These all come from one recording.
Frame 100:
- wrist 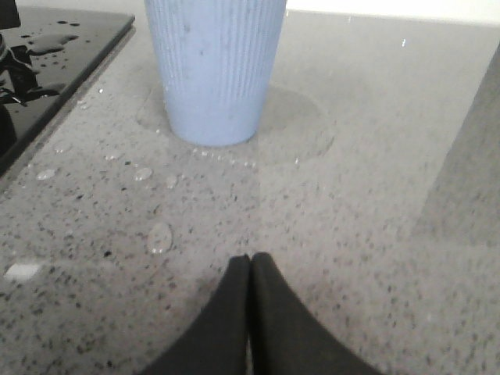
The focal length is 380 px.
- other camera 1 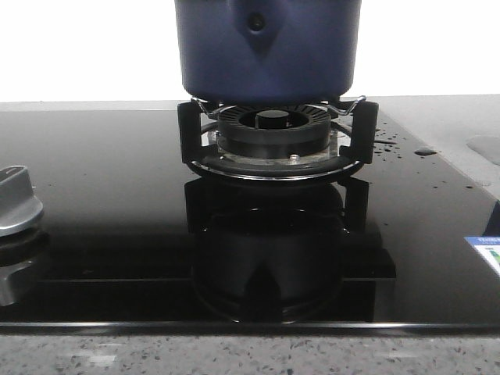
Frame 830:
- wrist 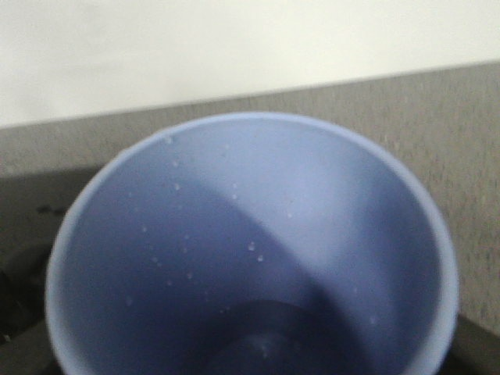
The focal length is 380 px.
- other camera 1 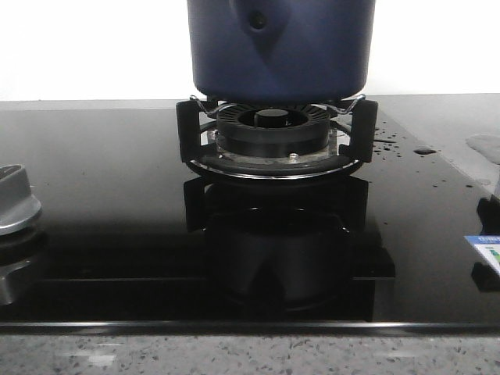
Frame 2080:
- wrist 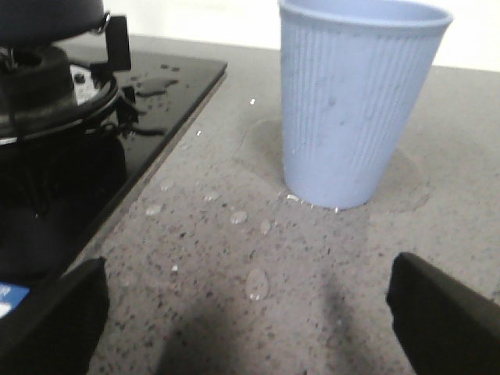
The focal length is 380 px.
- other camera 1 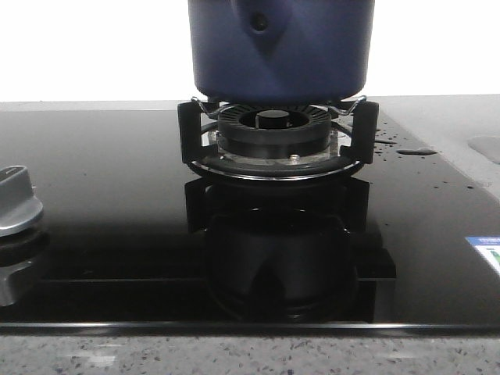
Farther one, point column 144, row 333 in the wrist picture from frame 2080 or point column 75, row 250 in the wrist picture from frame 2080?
Point column 75, row 250 in the wrist picture from frame 2080

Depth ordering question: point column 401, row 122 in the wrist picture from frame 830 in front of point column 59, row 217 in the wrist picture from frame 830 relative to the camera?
Nope

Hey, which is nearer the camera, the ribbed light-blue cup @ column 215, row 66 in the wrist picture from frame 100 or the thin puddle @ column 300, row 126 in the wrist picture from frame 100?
The ribbed light-blue cup

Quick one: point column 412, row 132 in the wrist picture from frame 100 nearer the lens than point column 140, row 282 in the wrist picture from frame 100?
Nope

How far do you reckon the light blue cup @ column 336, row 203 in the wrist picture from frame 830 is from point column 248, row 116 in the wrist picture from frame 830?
3.0 centimeters

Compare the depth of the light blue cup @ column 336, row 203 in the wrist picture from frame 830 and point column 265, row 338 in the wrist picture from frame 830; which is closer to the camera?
The light blue cup @ column 336, row 203 in the wrist picture from frame 830

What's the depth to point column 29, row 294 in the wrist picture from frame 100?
13.8 centimeters

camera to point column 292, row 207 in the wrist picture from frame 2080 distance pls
22.0 centimeters

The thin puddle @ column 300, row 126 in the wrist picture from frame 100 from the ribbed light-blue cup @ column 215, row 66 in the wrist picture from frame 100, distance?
9.0 centimeters

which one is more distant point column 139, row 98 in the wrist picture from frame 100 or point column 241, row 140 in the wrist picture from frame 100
Point column 139, row 98 in the wrist picture from frame 100

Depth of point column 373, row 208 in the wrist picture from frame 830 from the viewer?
8.5 centimeters

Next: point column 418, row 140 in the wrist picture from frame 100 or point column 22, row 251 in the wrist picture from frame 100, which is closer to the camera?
Point column 22, row 251 in the wrist picture from frame 100

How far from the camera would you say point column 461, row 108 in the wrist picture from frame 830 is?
32.2 centimeters

